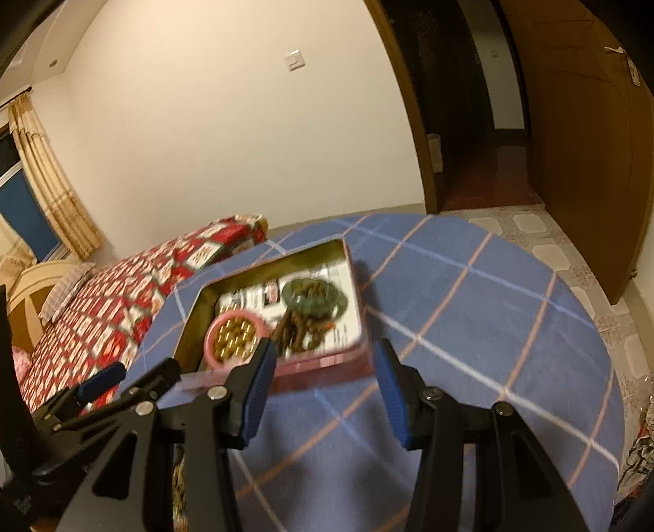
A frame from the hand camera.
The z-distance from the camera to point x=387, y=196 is 1373 millimeters.
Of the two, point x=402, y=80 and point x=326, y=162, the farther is point x=326, y=162.
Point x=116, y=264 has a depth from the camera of 1033 millimeters.
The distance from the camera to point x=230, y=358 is 248 millimeters.
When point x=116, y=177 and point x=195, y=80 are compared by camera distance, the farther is point x=116, y=177.
